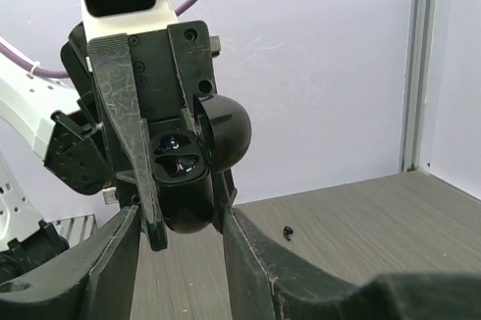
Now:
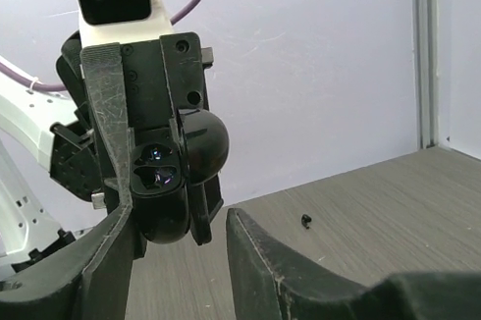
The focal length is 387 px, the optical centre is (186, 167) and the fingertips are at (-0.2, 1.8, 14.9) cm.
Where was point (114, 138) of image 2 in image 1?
[127, 130]
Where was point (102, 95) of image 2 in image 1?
[112, 87]
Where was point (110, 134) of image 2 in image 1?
[123, 126]
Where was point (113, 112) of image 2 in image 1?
[124, 104]
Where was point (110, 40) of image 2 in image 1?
[117, 31]
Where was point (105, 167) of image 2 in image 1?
[116, 160]
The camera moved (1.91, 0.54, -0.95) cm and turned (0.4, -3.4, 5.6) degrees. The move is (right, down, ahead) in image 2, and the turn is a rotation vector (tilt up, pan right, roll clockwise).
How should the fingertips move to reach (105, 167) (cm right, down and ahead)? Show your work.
Same point in image 1: (116, 160)
Lens distortion: small
With the camera's turn undone = (116, 160) rotated by (-0.4, 3.4, -5.6) degrees = (139, 168)
Parallax in x = 139 - 105 = 34 px
Pixels from centre = 139 - 186 = -47 px
Depth = (focal length · move right - pixels from centre · move ahead) / parallax = (387 · 1.91 - (-47) · (-0.95)) / 34 = (739.17 - 44.65) / 34 = 694.52 / 34 = 20.4 cm
Right of the camera = (x - centre x) · depth / focal length = (105 - 186) · 20.4 / 387 = -4.3 cm
Down from the camera = (y - centre y) · depth / focal length = (167 - 167) · 20.4 / 387 = 0.0 cm
From the fingertips = (right, down, depth) - fingertips = (-4.3, 0.0, 20.4) - (-0.2, 1.8, 14.9) = (-4.1, -1.8, 5.5) cm
Is that point where the fingertips would close? no
